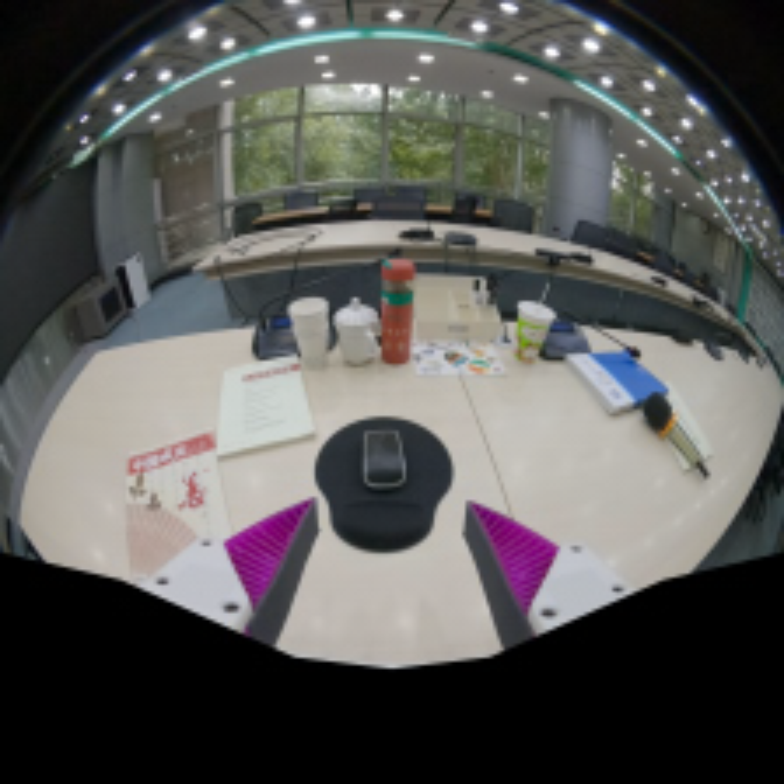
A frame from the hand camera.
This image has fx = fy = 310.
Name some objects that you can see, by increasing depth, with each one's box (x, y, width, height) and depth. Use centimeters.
- black mouse pad: [315, 416, 137, 137], 38.3 cm
- sticker sheet: [126, 434, 105, 147], 38.5 cm
- red bottle: [382, 259, 34, 105], 54.9 cm
- white paper booklet: [217, 357, 98, 98], 55.5 cm
- white paper cup: [287, 298, 42, 34], 56.9 cm
- white lidded mug: [287, 298, 42, 73], 57.1 cm
- white lidded mug: [332, 298, 50, 66], 59.9 cm
- blue book: [567, 350, 101, 63], 60.3 cm
- white paper cup: [514, 301, 42, 63], 60.6 cm
- white paper cup: [294, 329, 35, 42], 62.5 cm
- sticker sheet: [413, 343, 91, 35], 69.6 cm
- beige box: [413, 273, 87, 70], 76.8 cm

